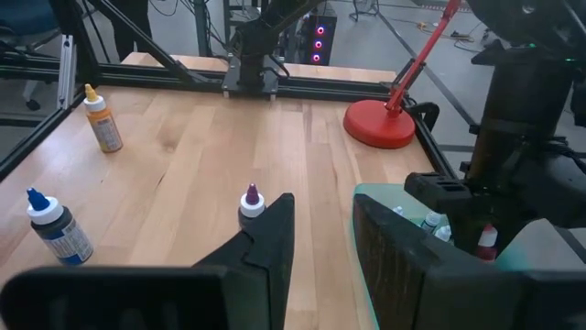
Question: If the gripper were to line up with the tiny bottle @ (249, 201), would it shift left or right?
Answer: left

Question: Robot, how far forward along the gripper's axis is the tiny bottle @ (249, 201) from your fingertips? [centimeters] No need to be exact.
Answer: 20 centimeters

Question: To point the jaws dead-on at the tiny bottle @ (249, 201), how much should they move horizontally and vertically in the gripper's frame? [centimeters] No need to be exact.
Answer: left by 6 centimeters, then down by 10 centimeters

